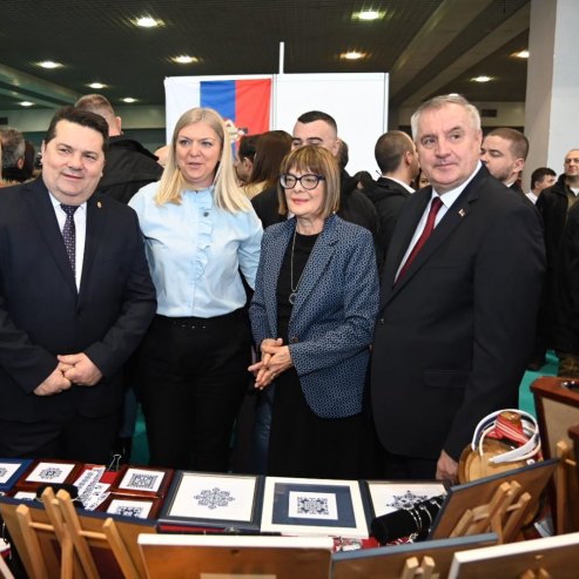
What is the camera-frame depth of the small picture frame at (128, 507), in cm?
143.5
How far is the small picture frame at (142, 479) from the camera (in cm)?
155.1
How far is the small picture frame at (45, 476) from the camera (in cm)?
159.9
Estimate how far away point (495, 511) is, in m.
1.155
